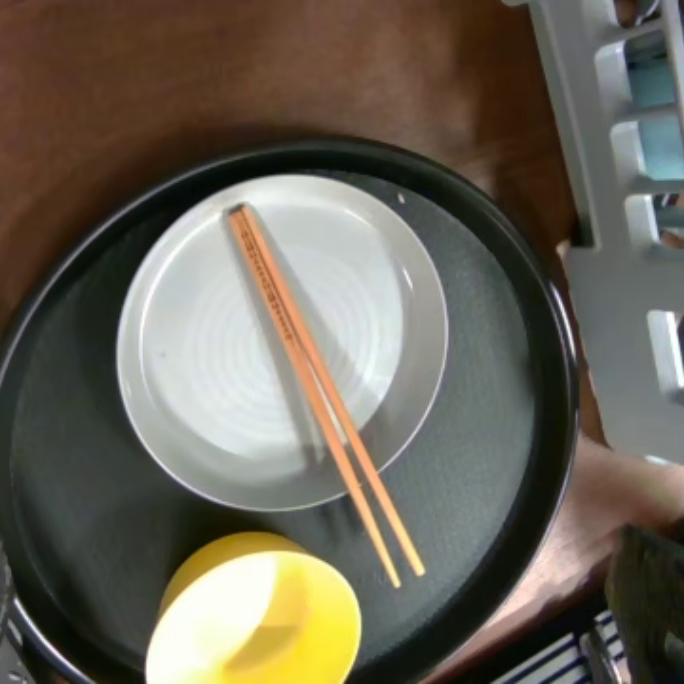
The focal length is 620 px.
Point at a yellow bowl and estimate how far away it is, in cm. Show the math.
Pixel: (261, 608)
Endpoints: (162, 607), (358, 607)
Apparent size = 358 - 162 = 196 px
Physical size ~ 11.3 cm
Distance from the camera = focal length * physical size / apparent size = 620 * 11.3 / 196 = 35.7 cm
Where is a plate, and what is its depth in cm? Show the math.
Pixel: (213, 399)
Endpoints: (118, 342), (447, 342)
Apparent size = 447 - 118 = 329 px
Physical size ~ 18.6 cm
Distance from the camera = focal length * physical size / apparent size = 620 * 18.6 / 329 = 35.1 cm
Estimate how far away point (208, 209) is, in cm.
31.6
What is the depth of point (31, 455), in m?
0.324
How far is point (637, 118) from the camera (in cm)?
31.3
